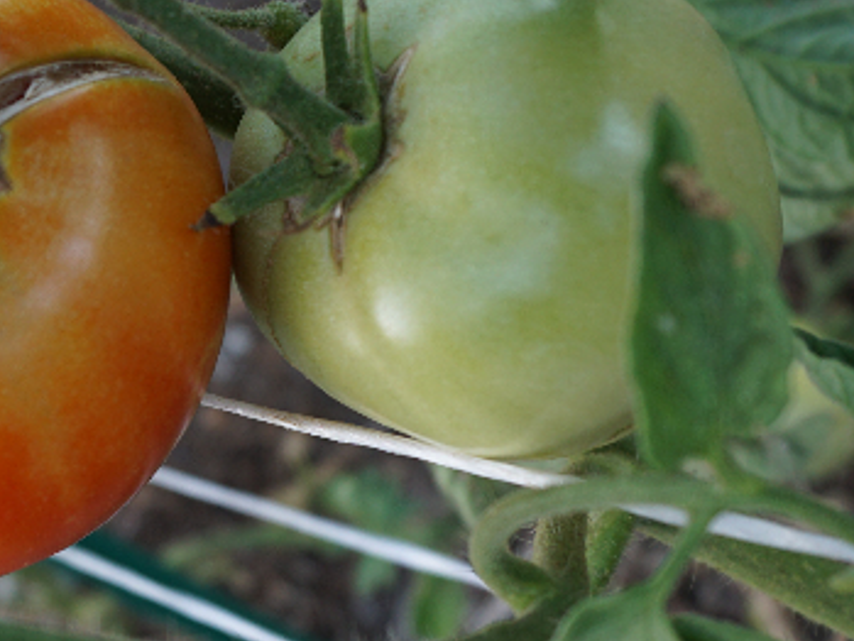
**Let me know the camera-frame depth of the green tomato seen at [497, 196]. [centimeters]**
It's about 21.8 centimeters away.

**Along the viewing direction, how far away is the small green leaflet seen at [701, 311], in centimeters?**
I'd say 18.7 centimeters.

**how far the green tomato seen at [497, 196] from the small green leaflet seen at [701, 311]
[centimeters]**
Approximately 3.7 centimeters.

